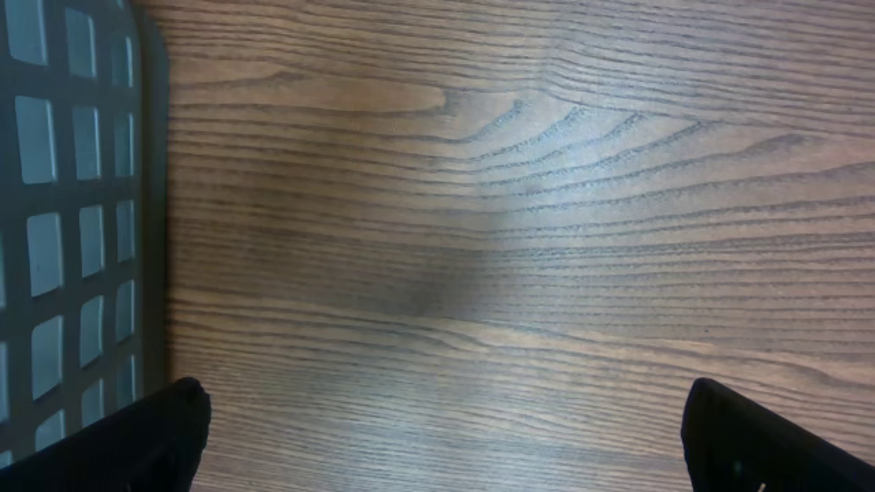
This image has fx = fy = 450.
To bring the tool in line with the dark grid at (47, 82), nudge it left.
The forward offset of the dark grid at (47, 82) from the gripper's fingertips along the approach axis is 7.6 cm.
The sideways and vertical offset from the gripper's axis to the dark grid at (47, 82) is 12.3 cm left and 5.8 cm up.
